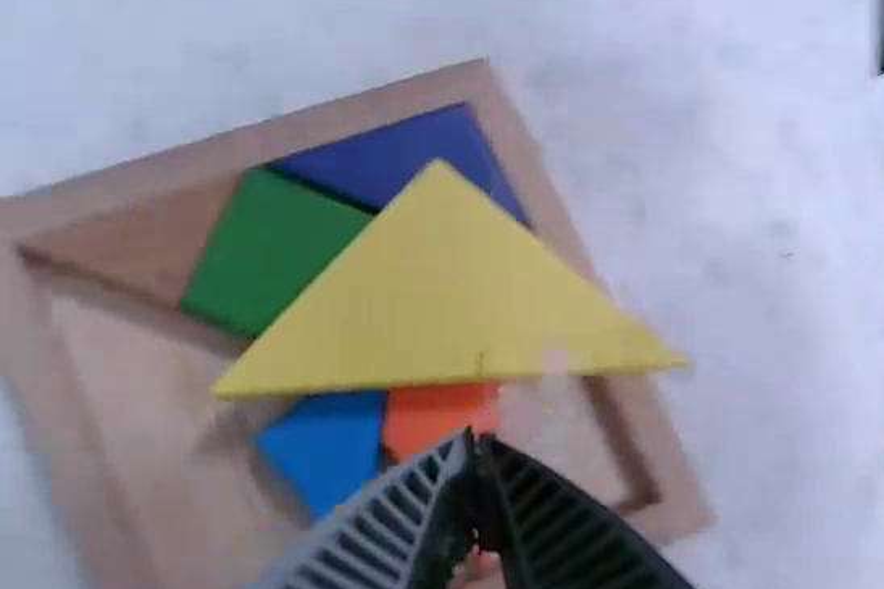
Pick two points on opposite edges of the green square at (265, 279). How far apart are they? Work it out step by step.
Real size ≈ 3.2 cm
Endpoints: (240, 333), (310, 188)
Apparent size = √((310 - 240)² + (333 - 188)²) = 161 px
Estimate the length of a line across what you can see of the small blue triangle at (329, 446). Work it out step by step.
Real size ≈ 2.4 cm
Endpoints: (284, 480), (385, 404)
Apparent size = √((385 - 284)² + (480 - 404)²) = 126 px
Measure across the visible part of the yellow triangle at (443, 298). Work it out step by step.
Real size ≈ 4.4 cm
Endpoints: (434, 162), (449, 381)
Apparent size = √((449 - 434)² + (381 - 162)²) = 220 px
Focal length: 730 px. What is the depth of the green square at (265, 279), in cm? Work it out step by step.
Depth = focal length × real size / apparent size = 730 × 3.2 / 161 = 14.5 cm
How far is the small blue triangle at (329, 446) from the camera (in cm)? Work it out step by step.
Depth = focal length × real size / apparent size = 730 × 2.4 / 126 = 13.9 cm
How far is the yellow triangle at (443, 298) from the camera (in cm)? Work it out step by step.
Depth = focal length × real size / apparent size = 730 × 4.4 / 220 = 14.6 cm
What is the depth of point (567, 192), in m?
0.163
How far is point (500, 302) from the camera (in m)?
0.146
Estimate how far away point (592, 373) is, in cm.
14.9
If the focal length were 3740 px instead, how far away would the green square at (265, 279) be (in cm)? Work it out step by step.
Depth = focal length × real size / apparent size = 3740 × 3.2 / 161 = 74.3 cm
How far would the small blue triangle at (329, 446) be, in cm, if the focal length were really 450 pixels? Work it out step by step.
Depth = focal length × real size / apparent size = 450 × 2.4 / 126 = 8.6 cm
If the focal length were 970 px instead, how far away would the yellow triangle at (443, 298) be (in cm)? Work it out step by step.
Depth = focal length × real size / apparent size = 970 × 4.4 / 220 = 19.4 cm
